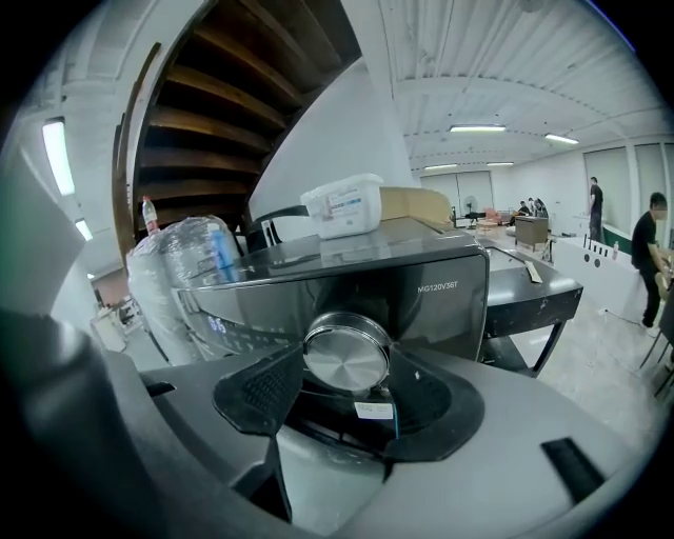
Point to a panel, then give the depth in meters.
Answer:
(431, 301), 0.089 m
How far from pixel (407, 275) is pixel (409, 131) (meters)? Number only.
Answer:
4.081
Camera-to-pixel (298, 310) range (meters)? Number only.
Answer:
0.107
